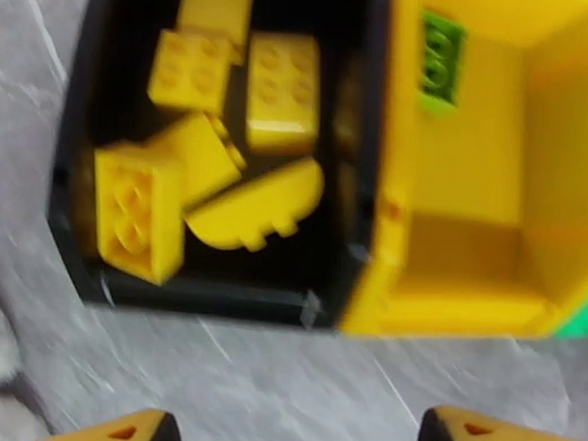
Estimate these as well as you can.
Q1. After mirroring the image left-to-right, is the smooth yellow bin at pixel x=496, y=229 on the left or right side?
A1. left

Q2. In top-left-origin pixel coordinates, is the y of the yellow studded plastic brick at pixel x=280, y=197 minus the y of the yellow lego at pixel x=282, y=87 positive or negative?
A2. positive

